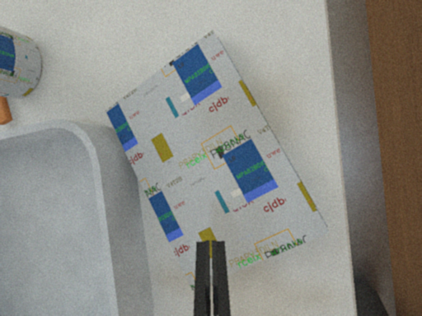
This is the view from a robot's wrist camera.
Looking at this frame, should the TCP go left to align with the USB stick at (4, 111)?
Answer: yep
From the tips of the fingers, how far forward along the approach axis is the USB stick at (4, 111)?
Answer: 8.4 in.
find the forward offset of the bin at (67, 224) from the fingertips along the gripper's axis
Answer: Close to 5.3 in.
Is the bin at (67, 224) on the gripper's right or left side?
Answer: Hmm, left.
